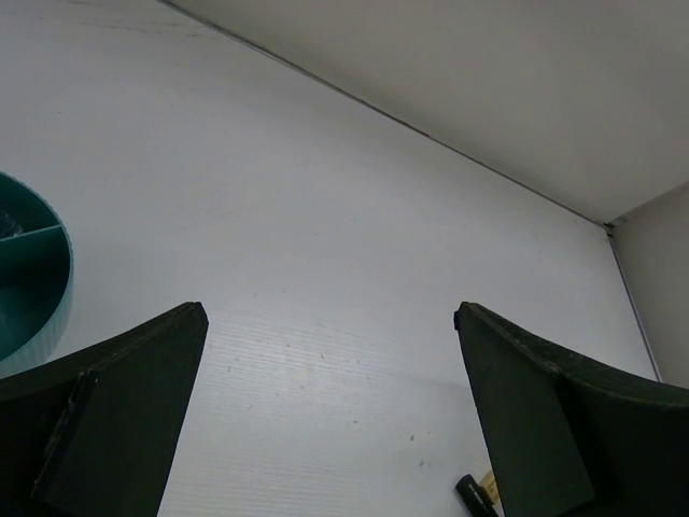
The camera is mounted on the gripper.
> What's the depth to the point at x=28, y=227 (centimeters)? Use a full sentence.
The distance between the lens and the point at x=28, y=227 is 28.6 centimetres.
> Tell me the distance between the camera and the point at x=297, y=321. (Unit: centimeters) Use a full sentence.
As far as I can tell, the point at x=297, y=321 is 43.7 centimetres from the camera.
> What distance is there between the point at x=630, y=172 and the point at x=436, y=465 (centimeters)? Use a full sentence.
The distance separating the point at x=630, y=172 and the point at x=436, y=465 is roughly 70.3 centimetres.
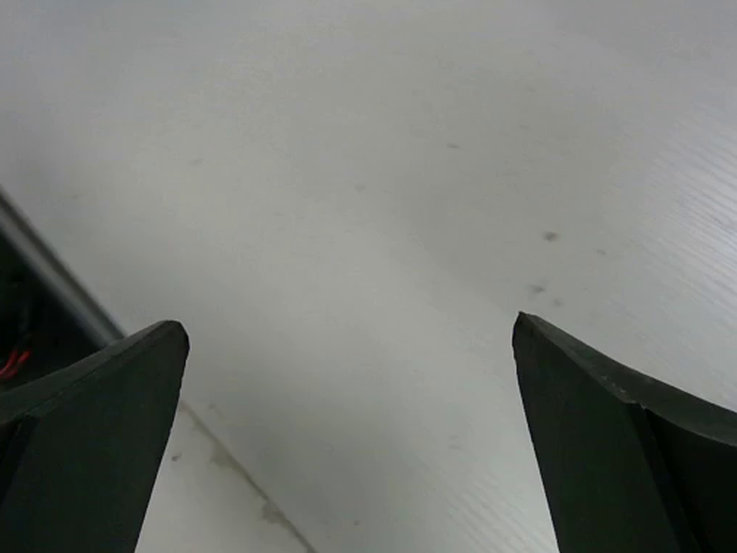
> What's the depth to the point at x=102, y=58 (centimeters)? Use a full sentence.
The distance between the lens and the point at x=102, y=58 is 39.9 centimetres.
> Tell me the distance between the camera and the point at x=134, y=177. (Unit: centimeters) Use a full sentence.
As far as I can tell, the point at x=134, y=177 is 37.7 centimetres from the camera.
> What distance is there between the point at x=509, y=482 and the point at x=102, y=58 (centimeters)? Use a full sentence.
The distance separating the point at x=509, y=482 and the point at x=102, y=58 is roughly 38.1 centimetres.
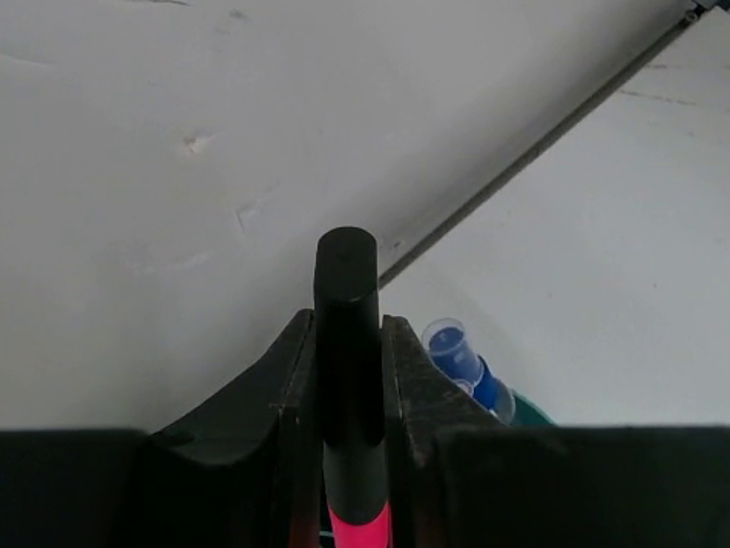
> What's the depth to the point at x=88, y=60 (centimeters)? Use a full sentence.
The distance between the lens and the point at x=88, y=60 is 17.2 centimetres.
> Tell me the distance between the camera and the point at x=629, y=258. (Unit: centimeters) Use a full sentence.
As far as I can tell, the point at x=629, y=258 is 38.8 centimetres from the camera.
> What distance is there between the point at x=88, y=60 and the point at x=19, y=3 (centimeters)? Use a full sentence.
The distance separating the point at x=88, y=60 and the point at x=19, y=3 is roughly 2.5 centimetres.
